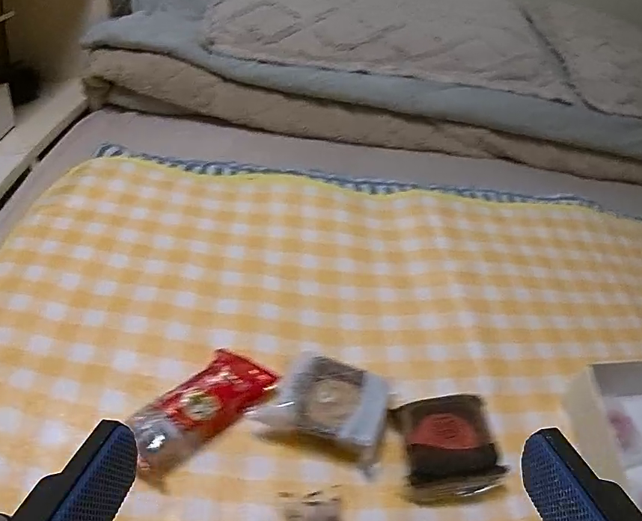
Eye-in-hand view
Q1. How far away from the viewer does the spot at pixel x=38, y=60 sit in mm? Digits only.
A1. 800

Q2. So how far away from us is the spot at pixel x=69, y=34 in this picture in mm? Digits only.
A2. 772

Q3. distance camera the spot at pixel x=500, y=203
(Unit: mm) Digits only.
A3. 610

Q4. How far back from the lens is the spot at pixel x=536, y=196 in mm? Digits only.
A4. 702

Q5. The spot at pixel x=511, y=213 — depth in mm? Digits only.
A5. 594

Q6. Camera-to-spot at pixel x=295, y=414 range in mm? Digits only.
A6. 327

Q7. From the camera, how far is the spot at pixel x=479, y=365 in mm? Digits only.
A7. 408

